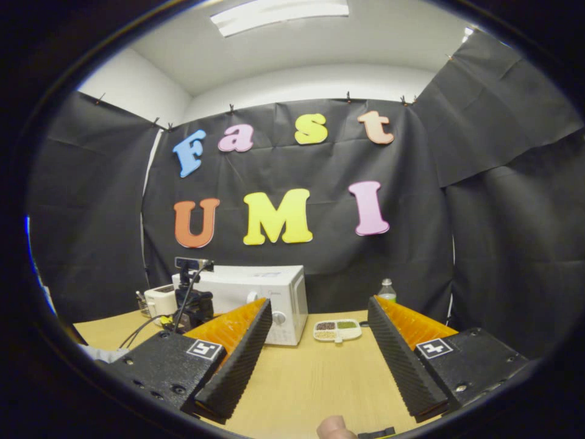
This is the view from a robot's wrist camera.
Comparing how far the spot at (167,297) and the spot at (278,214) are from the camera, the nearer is the spot at (167,297).
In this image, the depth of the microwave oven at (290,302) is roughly 0.492 metres.
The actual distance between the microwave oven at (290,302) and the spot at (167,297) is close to 0.439 metres.
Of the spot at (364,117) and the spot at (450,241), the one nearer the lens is the spot at (450,241).
